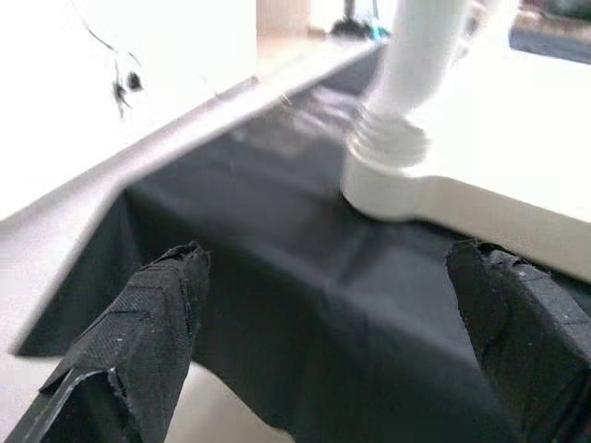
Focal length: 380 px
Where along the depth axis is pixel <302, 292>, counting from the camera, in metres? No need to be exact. The camera is 0.18m from pixel <302, 292>.
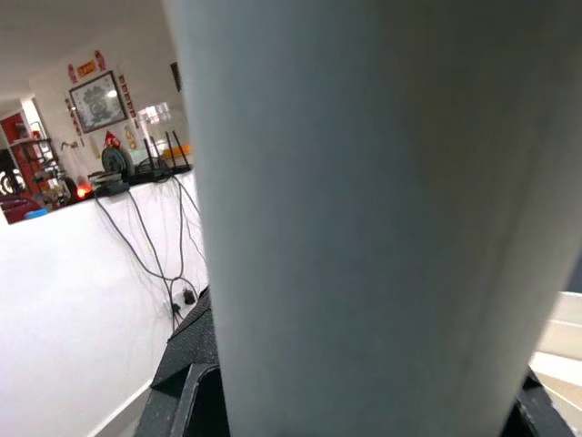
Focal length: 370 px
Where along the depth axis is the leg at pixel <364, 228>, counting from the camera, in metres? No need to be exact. The camera is 0.05m from the leg at pixel <364, 228>.
